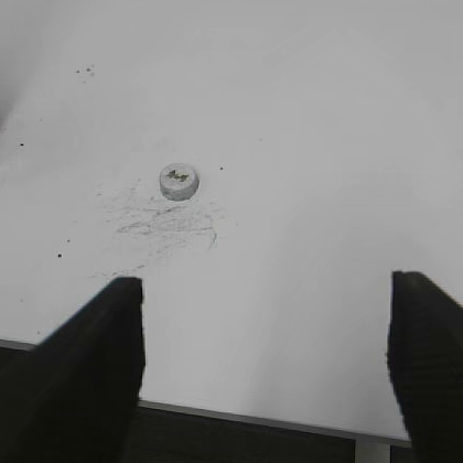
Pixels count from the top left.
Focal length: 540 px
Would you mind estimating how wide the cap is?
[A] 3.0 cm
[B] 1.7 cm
A
